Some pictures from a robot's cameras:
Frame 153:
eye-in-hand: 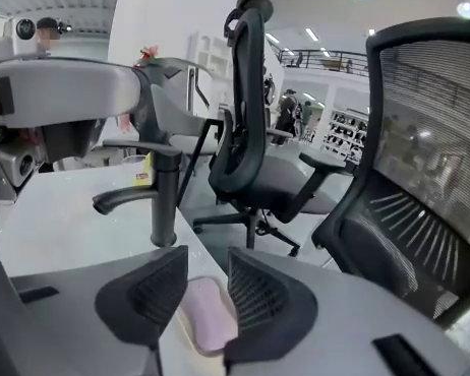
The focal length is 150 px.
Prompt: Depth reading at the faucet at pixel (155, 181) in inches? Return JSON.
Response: {"result_in": 7.6}

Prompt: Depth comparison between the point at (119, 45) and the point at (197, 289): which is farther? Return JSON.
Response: {"result": "point at (119, 45)"}

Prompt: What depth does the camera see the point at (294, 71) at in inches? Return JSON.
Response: {"result_in": 164.8}

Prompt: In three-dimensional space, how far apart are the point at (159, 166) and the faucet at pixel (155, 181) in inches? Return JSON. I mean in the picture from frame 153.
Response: {"result_in": 0.9}

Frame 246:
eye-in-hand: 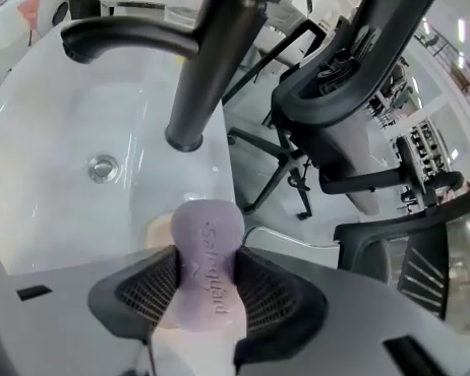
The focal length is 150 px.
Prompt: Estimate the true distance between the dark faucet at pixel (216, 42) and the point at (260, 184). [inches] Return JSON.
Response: {"result_in": 29.3}

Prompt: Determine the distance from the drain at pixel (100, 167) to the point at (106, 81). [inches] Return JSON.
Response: {"result_in": 8.1}

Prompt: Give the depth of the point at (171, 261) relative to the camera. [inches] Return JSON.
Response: {"result_in": 3.3}

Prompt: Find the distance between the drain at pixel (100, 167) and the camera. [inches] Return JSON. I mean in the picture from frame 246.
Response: {"result_in": 8.6}

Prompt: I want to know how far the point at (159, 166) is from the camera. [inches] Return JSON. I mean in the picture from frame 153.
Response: {"result_in": 7.1}

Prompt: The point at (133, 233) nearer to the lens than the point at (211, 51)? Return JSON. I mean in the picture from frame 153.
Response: {"result": true}

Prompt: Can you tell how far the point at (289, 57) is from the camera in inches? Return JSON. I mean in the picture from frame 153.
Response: {"result_in": 167.0}

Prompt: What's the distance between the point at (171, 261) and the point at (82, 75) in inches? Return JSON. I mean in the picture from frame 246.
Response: {"result_in": 16.7}

